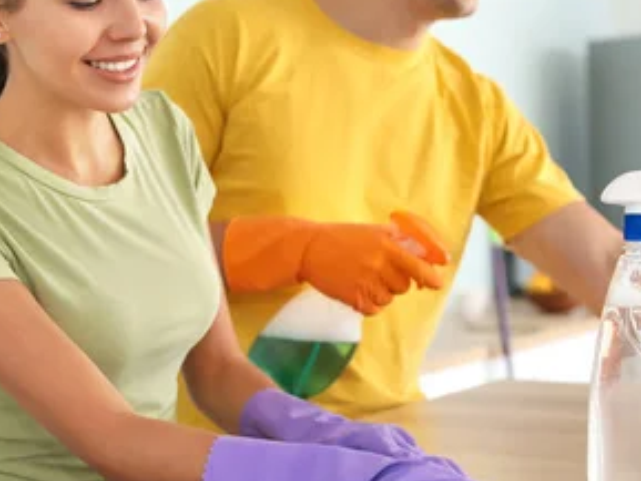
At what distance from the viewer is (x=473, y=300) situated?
4491mm

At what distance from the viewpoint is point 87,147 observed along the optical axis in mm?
1537

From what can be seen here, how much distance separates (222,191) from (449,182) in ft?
1.02

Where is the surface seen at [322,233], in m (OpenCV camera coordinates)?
(0.00, -0.01, 1.85)

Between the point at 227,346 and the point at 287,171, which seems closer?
the point at 227,346

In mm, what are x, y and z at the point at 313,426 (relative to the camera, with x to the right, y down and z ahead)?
(-6, 173, 1519)

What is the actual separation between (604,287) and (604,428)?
2.91 feet

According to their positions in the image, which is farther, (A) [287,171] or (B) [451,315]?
(B) [451,315]

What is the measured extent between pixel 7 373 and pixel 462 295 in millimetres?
3328

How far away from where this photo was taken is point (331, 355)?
1.88m

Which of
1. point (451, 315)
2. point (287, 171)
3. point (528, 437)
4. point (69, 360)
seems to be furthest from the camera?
point (451, 315)

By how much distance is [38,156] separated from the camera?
1.50 meters

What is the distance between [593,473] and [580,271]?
0.90m

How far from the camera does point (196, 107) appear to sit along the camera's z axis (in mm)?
2127

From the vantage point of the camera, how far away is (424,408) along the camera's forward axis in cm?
189

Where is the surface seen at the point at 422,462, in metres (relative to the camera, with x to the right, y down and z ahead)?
(0.08, 0.18, 1.32)

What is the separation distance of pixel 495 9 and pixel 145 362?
3750 millimetres

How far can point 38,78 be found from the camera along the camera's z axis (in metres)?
1.49

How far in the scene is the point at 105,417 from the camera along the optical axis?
1354 millimetres

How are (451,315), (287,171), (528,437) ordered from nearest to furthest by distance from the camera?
1. (528,437)
2. (287,171)
3. (451,315)

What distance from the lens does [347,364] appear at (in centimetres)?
195

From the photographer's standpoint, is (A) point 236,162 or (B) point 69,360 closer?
(B) point 69,360

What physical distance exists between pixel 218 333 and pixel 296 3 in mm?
688
